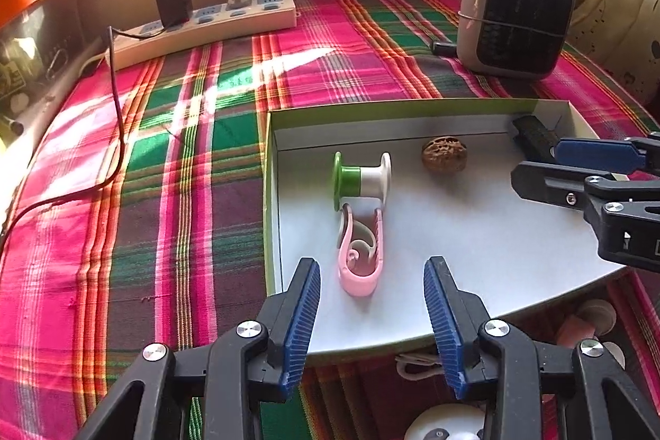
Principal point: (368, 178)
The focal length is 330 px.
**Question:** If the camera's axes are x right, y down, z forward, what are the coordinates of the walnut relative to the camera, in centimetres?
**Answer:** (4.6, -1.8, 19.8)

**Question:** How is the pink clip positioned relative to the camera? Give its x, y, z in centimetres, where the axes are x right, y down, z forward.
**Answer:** (-0.5, 3.7, 16.0)

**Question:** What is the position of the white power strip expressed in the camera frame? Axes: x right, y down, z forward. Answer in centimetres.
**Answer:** (-11.9, -19.9, 33.3)

